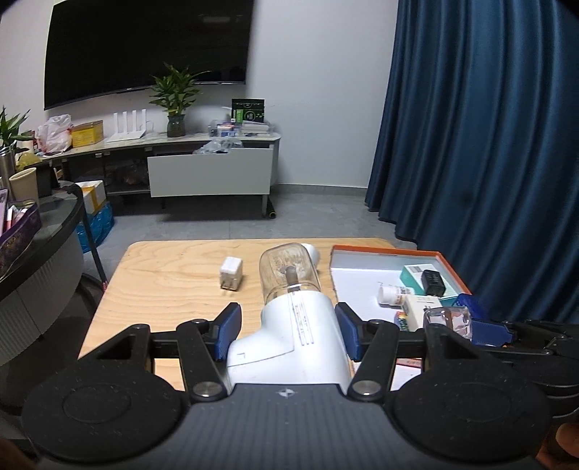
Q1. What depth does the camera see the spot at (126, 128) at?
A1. 122.3 centimetres

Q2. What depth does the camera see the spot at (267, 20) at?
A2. 110.0 centimetres

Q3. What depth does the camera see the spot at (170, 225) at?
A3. 126.4 centimetres

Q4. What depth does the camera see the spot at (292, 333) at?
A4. 10.8 centimetres

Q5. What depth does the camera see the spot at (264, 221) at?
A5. 138.4 centimetres

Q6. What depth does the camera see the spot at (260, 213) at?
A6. 145.0 centimetres

